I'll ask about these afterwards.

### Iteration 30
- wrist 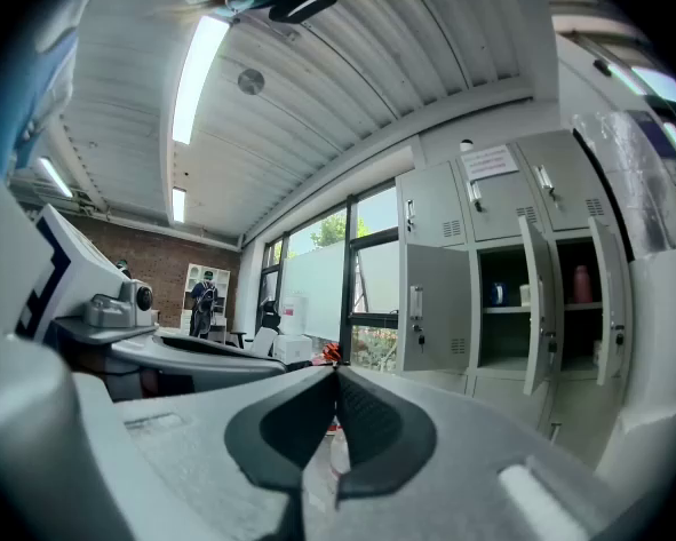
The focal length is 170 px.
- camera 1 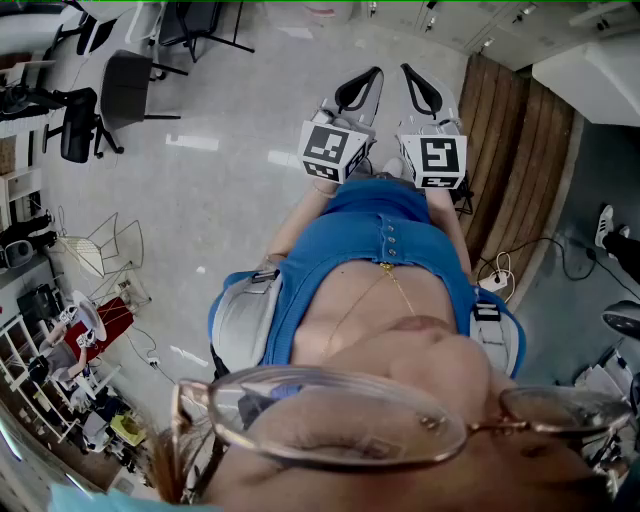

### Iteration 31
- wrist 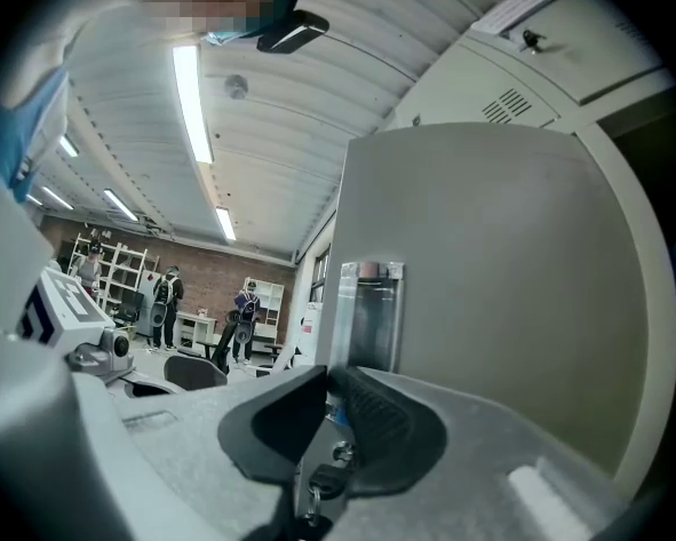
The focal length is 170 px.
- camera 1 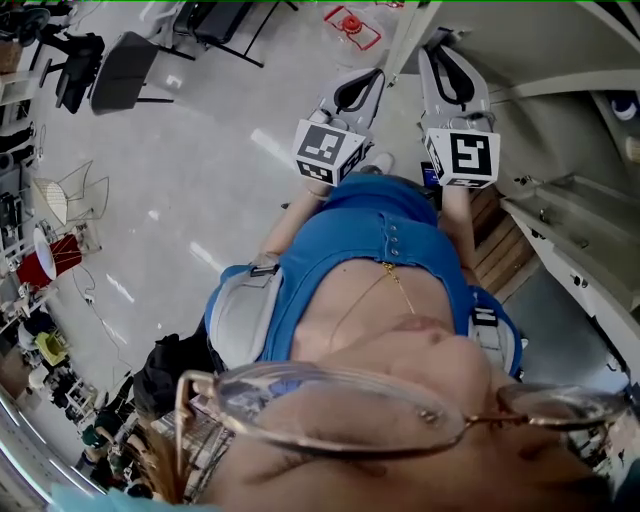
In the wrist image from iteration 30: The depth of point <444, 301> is 0.53 meters.
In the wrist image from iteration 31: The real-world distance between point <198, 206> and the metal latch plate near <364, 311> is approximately 4.13 meters.
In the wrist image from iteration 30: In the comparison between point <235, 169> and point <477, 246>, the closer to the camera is point <477, 246>.
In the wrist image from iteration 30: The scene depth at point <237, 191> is 2.60 meters.
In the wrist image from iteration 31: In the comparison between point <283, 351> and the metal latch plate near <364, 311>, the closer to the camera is the metal latch plate near <364, 311>.
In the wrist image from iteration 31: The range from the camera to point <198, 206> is 2.82 meters.
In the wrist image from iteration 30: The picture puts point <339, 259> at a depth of 2.25 meters.
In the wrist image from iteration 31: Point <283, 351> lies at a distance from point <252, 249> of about 3.64 meters.
